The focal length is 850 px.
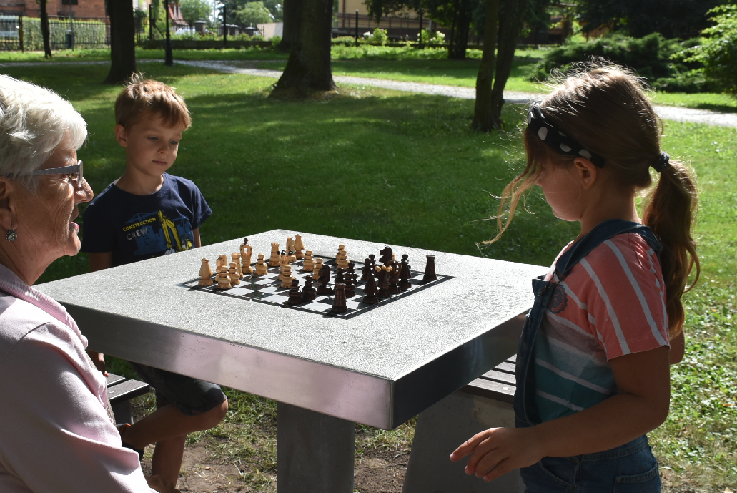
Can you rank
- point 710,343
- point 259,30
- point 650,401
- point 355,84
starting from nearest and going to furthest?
point 650,401 → point 710,343 → point 355,84 → point 259,30

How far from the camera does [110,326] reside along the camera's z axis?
2.56 metres

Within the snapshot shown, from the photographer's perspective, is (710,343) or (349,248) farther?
(710,343)

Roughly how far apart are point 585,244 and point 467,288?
3.29 ft

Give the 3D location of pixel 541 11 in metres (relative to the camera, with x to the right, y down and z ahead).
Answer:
(7.96, -10.82, 40.39)

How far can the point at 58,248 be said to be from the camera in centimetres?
187

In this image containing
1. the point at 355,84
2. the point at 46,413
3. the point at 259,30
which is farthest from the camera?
the point at 259,30

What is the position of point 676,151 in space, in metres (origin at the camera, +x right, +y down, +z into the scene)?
(4.70, -1.45, 13.41)

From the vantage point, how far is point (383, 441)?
4681 mm

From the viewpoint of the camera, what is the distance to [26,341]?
1.49m

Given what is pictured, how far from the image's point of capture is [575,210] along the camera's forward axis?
7.22ft

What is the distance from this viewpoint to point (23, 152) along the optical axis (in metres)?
1.71

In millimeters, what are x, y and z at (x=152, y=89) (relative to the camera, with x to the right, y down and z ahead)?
(-888, -645, 3479)

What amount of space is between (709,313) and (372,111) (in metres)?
11.9

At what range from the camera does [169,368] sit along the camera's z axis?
2457 mm

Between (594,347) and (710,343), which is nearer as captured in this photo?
(594,347)

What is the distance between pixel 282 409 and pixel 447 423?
127cm

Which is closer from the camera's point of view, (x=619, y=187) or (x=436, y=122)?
(x=619, y=187)

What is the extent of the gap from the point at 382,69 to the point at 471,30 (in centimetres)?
1991

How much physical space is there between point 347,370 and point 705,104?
20.9 meters

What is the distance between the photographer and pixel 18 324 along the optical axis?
152cm

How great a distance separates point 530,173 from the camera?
2.24 meters

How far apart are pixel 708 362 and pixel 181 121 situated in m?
3.86
